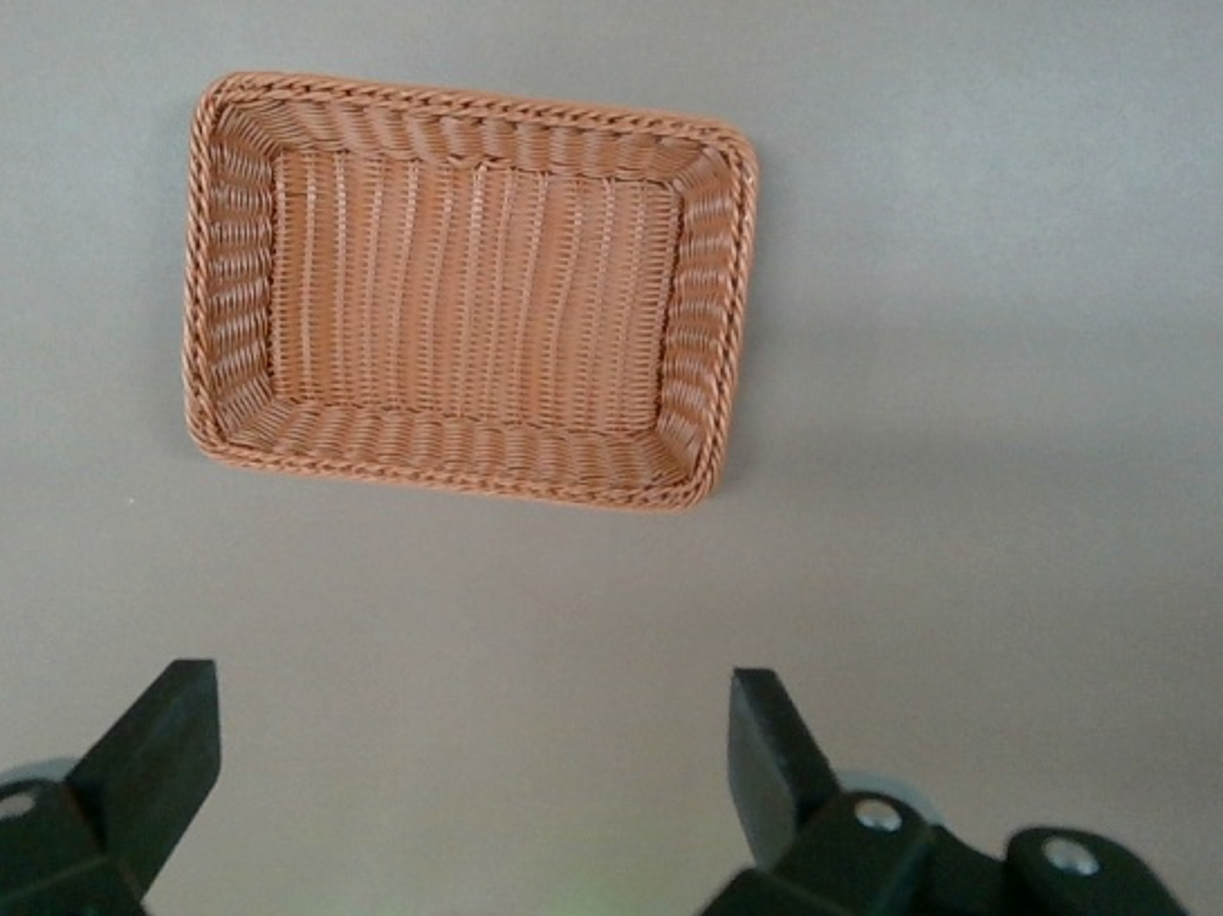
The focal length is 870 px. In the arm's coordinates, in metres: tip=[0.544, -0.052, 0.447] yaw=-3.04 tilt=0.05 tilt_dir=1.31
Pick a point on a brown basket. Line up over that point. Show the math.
Brown basket: pixel (481, 292)
Spot straight below the gripper: (527, 390)
Offset right in the picture ≈ -0.030 m
Offset up in the picture ≈ 0.067 m
Picture right, in the arm's axes = (cos(yaw), sin(yaw)) = (cos(-3.04), sin(-3.04)) = (-0.995, -0.101)
Picture up, in the arm's axes = (-sin(yaw), cos(yaw)) = (0.101, -0.995)
Move = offset right × picture right + offset up × picture up = -0.030 × (-0.995, -0.101) + 0.067 × (0.101, -0.995) = (0.037, -0.064) m
Goal = tip + move = (0.544, -0.052) + (0.037, -0.064) = (0.581, -0.116) m
Distance to move = √(0.037² + (-0.064)²) = 0.074 m
Lined up before the move (within 0.02 m)? 0.074 ≥ 0.02, so no
